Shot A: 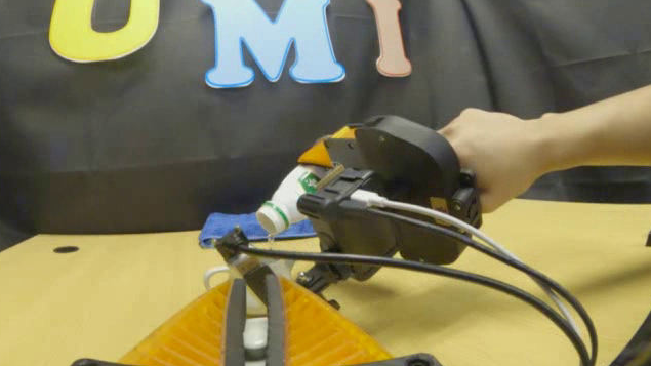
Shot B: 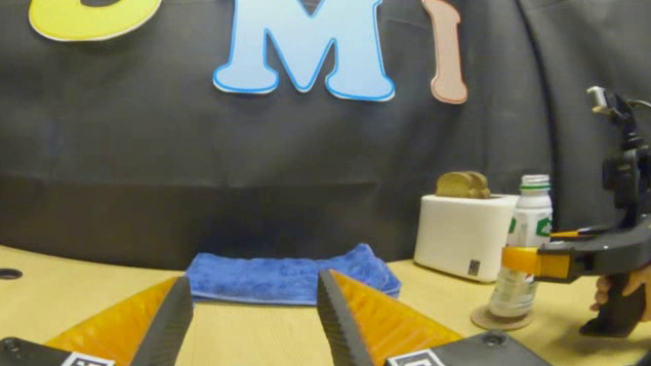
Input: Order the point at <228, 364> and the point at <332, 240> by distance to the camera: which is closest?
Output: the point at <228, 364>
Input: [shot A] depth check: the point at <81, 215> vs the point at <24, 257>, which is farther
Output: the point at <81, 215>
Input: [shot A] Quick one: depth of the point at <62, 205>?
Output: 24.6 inches
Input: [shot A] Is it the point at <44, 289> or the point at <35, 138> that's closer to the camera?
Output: the point at <44, 289>
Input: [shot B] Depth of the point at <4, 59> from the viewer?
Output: 14.5 inches
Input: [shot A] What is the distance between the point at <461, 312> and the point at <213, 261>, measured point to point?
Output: 16.3 inches
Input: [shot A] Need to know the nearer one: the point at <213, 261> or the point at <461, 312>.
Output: the point at <461, 312>
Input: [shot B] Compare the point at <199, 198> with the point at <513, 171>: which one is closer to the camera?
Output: the point at <199, 198>
